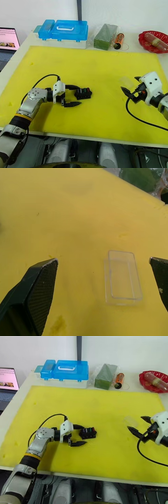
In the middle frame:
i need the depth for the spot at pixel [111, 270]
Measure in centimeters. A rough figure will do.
18 cm
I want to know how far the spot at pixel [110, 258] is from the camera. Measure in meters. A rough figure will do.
0.19 m
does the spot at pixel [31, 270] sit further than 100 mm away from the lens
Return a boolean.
false
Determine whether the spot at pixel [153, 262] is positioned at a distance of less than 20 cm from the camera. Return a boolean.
true
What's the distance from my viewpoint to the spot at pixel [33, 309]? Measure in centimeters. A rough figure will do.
6 cm
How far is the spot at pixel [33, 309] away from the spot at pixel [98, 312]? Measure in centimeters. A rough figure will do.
9 cm
